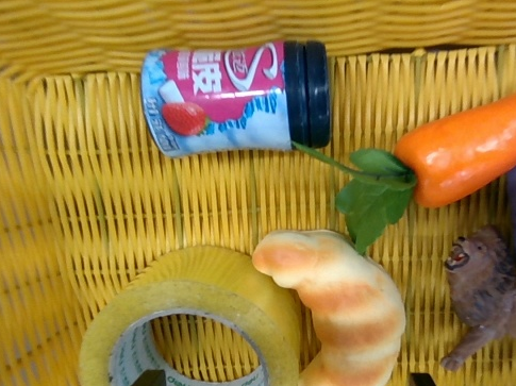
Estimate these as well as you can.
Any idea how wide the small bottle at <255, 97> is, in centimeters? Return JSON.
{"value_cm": 4.1}
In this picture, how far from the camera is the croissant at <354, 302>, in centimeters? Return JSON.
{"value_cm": 20.8}
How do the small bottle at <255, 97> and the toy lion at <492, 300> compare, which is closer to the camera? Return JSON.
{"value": "small bottle"}
